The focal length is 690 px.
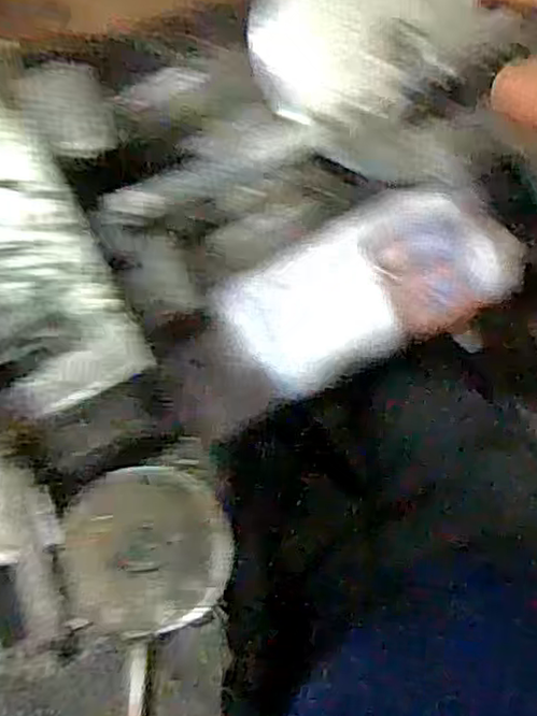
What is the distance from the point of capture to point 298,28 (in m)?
0.503

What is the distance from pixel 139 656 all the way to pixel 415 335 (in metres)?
0.336

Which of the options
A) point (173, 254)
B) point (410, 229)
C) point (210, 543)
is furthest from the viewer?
point (410, 229)

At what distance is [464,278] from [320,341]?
0.137 m

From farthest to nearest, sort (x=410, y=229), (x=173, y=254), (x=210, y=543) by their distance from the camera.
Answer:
(x=410, y=229) > (x=173, y=254) > (x=210, y=543)

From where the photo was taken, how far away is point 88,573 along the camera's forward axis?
1.443 feet

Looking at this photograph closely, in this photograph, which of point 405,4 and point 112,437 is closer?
point 112,437

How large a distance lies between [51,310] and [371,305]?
266 mm

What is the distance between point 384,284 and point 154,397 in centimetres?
22.2

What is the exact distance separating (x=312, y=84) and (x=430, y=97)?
3.20 inches

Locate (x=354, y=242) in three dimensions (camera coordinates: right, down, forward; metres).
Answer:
(0.072, -0.094, 0.571)

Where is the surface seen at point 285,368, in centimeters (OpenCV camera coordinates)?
(1.7, 1.0, 60.4)

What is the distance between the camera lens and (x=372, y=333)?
0.599 m

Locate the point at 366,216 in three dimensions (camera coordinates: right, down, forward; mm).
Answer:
(81, -114, 569)

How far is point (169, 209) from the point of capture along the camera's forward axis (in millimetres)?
495

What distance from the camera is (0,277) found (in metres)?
0.442

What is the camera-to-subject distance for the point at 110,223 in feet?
1.554

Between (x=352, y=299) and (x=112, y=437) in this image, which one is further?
(x=352, y=299)

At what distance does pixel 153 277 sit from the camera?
1.624 feet

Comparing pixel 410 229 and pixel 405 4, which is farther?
pixel 410 229

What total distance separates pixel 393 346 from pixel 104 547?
0.963ft

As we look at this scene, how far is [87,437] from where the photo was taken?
45.3cm

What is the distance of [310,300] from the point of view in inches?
23.34
